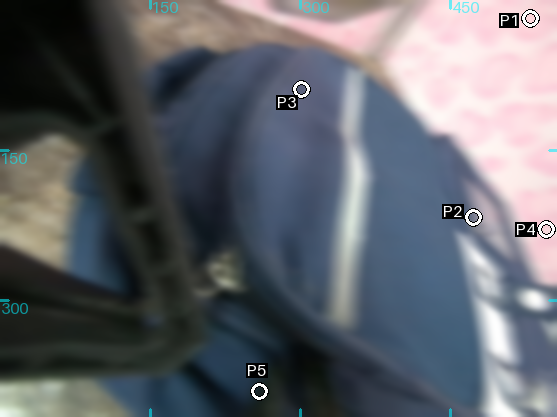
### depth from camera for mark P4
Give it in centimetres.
35.8

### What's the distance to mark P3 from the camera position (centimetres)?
12.9

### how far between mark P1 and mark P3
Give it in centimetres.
52.2

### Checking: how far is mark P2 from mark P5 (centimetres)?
22.5

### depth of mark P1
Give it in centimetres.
36.2

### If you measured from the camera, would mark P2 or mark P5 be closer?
mark P5

